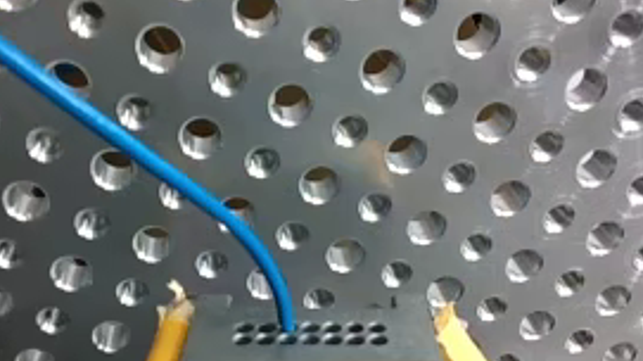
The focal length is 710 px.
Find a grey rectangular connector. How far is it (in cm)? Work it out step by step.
Position in the image: (359, 359)
Edges: (186, 352), (437, 352)
Apparent span = 437 - 186 = 251 px
True span ~ 4.0 cm
Depth = focal length * true span / apparent span = 710 * 4.0 / 251 = 11.3 cm
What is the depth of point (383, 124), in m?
0.15
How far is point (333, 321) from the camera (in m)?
0.12
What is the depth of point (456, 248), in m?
0.17
